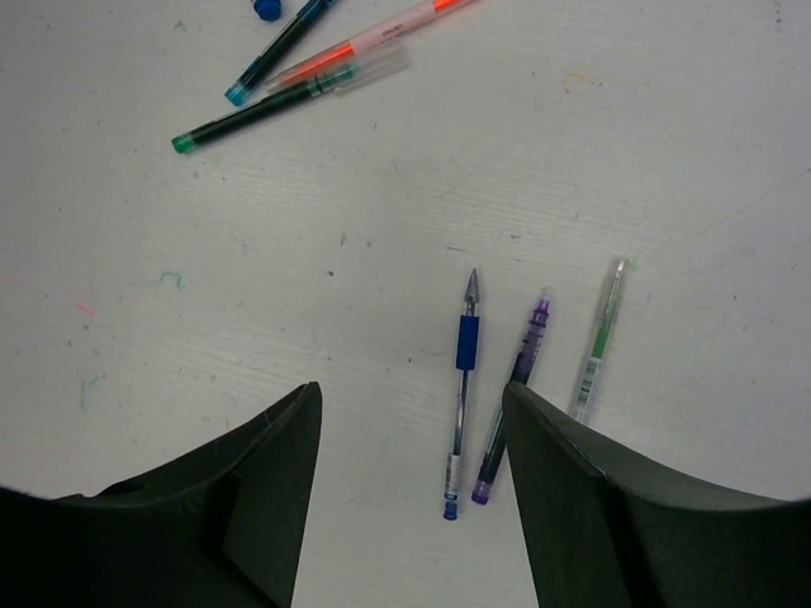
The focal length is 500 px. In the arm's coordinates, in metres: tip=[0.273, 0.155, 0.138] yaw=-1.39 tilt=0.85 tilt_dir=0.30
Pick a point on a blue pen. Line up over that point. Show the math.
Blue pen: at (469, 323)
Going straight down, the gripper lands at: (445, 336)
Gap right in the picture: about 0.014 m
Gap up in the picture: about 0.008 m
Picture right, in the arm's axes = (cos(yaw), sin(yaw)) = (cos(-1.39), sin(-1.39)) = (0.180, -0.984)
Picture up, in the arm's axes = (-sin(yaw), cos(yaw)) = (0.984, 0.180)
Move = gap right * picture right + gap up * picture up = 0.014 * (0.180, -0.984) + 0.008 * (0.984, 0.180) = (0.010, -0.012) m
New position = tip + move = (0.273, 0.155) + (0.010, -0.012) = (0.283, 0.143) m
Distance to move = sqrt(0.010^2 + (-0.012)^2) = 0.016 m
Lined up before moving (within 0.02 m)? 0.016 < 0.02, so yes
